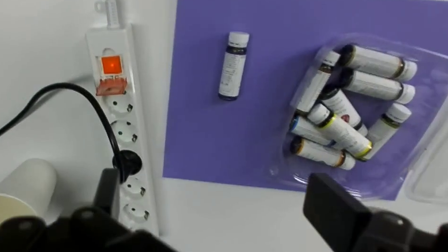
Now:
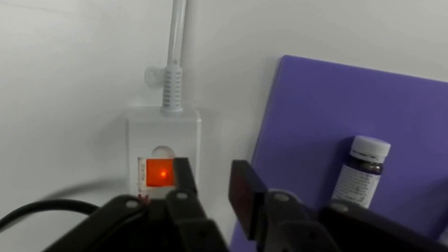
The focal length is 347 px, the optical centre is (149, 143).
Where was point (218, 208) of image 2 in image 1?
[156, 87]
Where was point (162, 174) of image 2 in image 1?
[111, 65]
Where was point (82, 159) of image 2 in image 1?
[70, 63]
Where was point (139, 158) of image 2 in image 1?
[97, 57]
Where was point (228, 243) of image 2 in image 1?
[166, 109]
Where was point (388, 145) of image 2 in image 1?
[247, 35]
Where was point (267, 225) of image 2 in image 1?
on the gripper
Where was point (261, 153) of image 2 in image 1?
[176, 49]
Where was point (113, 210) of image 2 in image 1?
on the gripper
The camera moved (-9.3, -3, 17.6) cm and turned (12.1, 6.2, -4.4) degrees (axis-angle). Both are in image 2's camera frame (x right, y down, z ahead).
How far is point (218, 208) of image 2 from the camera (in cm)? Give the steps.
Match in image 1: (156, 87)
Lens distortion: small
With the camera's turn undone = (156, 87) rotated by (-12.1, -6.2, 4.4) degrees = (120, 160)
Disparity in x = 120 - 218 = -98 px
Pixels from centre = 120 - 149 = -29 px
Depth = (focal length × move right - pixels from centre × move ahead) / disparity = (347 × (-9.3) - (-29) × 17.6) / (-98) = (-3227.1 - (-510.4)) / (-98) = -2716.7 / (-98) = 27.7 cm
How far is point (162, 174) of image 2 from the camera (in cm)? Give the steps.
Match in image 1: (111, 65)
Lens distortion: small
With the camera's turn undone = (111, 65) rotated by (-12.1, -6.2, 4.4) degrees = (77, 135)
Disparity in x = 77 - 162 = -85 px
Pixels from centre = 77 - 149 = -72 px
Depth = (focal length × move right - pixels from centre × move ahead) / disparity = (347 × (-9.3) - (-72) × 17.6) / (-85) = (-3227.1 - (-1267.2)) / (-85) = -1959.9 / (-85) = 23.1 cm
